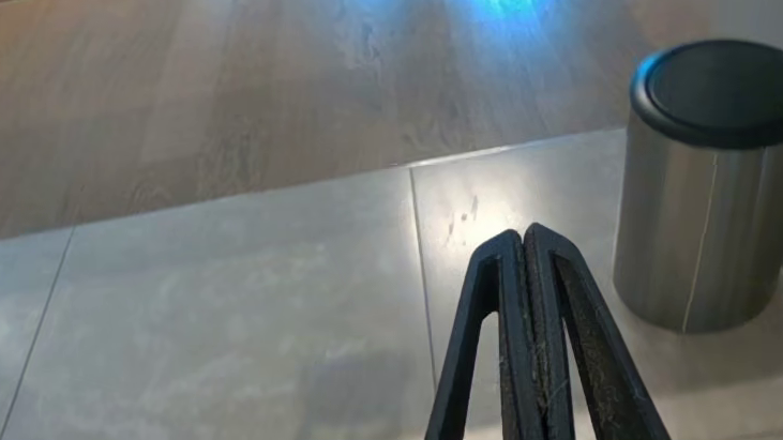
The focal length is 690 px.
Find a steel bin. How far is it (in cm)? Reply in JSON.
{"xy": [711, 185], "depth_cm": 73.3}
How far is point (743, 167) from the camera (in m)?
0.709
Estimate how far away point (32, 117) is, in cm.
143.3
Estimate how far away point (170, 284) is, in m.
1.068
